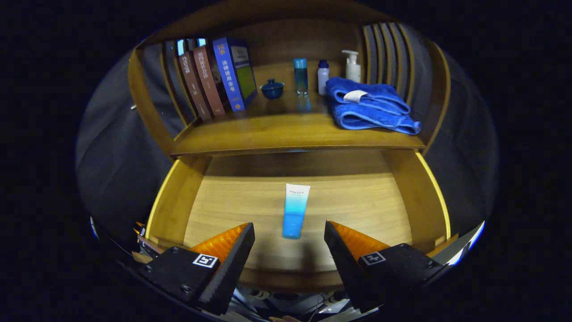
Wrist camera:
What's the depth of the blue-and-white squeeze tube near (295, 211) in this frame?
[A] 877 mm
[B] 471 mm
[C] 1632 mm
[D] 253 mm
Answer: [D]
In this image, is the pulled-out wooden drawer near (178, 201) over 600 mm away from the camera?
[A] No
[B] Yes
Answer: [A]
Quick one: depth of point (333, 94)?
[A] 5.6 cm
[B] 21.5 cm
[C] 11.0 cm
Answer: [B]
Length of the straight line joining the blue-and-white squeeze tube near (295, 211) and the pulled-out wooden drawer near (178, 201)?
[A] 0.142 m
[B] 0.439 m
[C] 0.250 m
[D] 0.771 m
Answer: [C]
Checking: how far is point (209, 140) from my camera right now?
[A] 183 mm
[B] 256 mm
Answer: [B]
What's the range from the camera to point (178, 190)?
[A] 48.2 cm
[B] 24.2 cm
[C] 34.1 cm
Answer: [B]
